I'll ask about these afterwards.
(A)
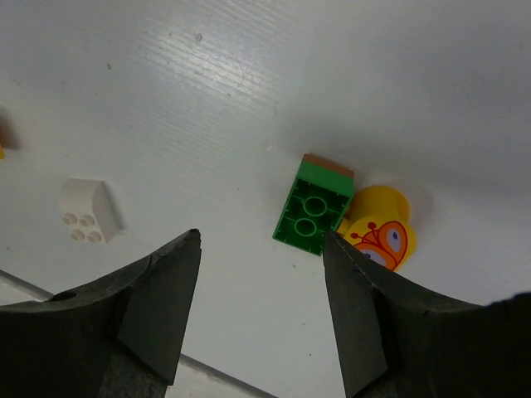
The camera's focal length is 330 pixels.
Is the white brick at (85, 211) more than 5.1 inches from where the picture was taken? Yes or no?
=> Yes
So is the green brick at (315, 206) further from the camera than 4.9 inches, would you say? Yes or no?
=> Yes
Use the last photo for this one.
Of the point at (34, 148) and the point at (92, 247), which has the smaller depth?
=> The point at (34, 148)
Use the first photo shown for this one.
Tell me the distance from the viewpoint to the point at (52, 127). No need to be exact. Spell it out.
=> Nine inches
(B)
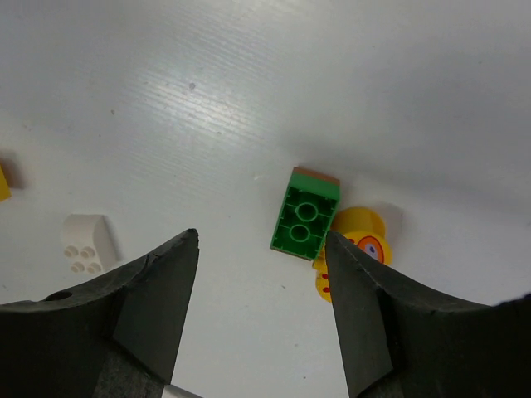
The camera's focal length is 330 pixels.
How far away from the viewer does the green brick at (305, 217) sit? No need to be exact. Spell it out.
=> Eight inches
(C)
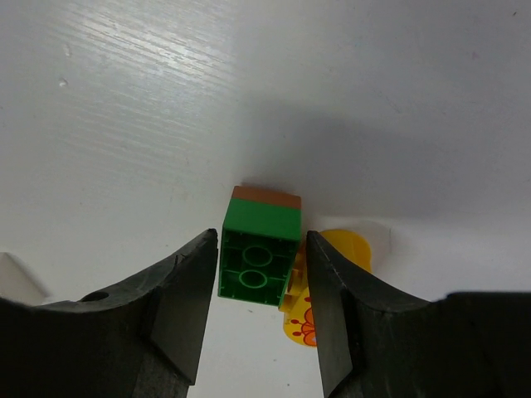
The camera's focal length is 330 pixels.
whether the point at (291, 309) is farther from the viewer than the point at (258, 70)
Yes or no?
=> Yes
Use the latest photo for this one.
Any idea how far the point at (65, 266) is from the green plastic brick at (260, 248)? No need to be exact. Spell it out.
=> Six inches
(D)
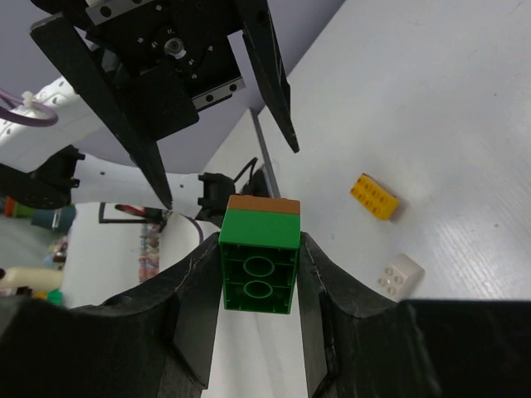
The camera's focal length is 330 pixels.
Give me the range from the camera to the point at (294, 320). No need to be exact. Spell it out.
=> Twenty-one inches
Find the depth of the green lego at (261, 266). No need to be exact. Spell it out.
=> Six inches
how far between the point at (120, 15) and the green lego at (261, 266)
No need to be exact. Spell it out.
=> Seven inches
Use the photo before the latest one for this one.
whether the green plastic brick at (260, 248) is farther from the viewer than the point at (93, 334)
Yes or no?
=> Yes
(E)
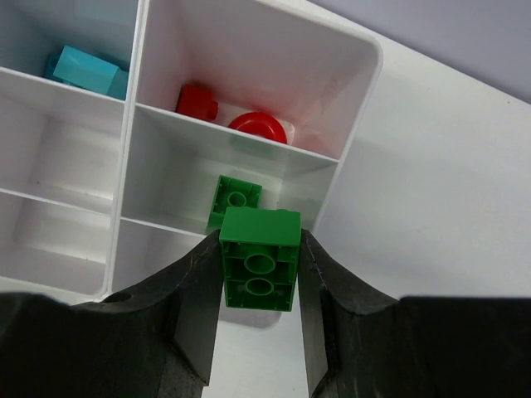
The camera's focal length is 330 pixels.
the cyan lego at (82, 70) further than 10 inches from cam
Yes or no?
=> No
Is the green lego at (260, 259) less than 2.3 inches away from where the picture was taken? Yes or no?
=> No
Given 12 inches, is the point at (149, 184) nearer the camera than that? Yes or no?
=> Yes
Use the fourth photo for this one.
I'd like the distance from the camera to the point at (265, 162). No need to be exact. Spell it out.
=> Twenty-seven inches
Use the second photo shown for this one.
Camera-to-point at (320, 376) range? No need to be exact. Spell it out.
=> Twelve inches
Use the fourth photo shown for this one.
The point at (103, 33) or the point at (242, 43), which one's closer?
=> The point at (103, 33)
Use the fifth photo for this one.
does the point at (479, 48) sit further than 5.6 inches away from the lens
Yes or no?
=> Yes
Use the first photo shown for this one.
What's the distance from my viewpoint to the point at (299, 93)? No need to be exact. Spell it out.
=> Seven inches
